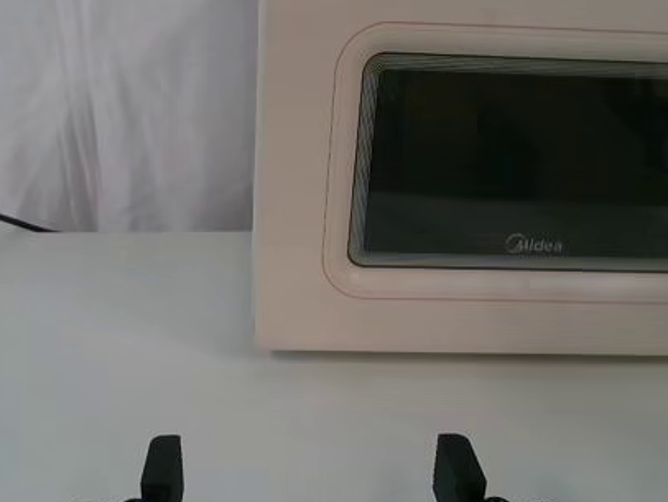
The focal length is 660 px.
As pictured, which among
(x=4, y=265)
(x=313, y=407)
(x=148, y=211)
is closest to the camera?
(x=313, y=407)

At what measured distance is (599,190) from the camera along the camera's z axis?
39.7cm

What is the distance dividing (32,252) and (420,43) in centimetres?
38.7

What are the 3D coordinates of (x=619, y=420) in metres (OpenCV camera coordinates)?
(0.162, 0.097, 0.390)

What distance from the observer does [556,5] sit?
1.120 feet

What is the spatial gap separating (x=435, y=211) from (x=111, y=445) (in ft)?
0.726

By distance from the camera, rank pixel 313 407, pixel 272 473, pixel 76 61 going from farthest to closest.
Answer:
pixel 76 61 > pixel 313 407 > pixel 272 473

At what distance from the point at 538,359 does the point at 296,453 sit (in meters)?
0.188

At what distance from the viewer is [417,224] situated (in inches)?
15.31

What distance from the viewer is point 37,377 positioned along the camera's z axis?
0.382 metres

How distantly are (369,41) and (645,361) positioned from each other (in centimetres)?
28.4

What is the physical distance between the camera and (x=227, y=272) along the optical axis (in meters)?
0.536

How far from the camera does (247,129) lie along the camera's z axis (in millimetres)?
653

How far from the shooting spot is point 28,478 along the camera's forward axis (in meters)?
0.307

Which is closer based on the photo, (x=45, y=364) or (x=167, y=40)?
(x=45, y=364)

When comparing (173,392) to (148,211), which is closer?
(173,392)

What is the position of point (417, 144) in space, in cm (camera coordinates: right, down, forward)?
(4.6, -6.0, 36.8)

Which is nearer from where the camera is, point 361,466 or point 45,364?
point 361,466

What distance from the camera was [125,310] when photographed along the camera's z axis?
1.533 feet

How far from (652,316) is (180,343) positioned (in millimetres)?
304

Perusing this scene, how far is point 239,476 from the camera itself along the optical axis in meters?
0.323

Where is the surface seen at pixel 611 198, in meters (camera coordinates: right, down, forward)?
(0.163, -0.031, 0.401)
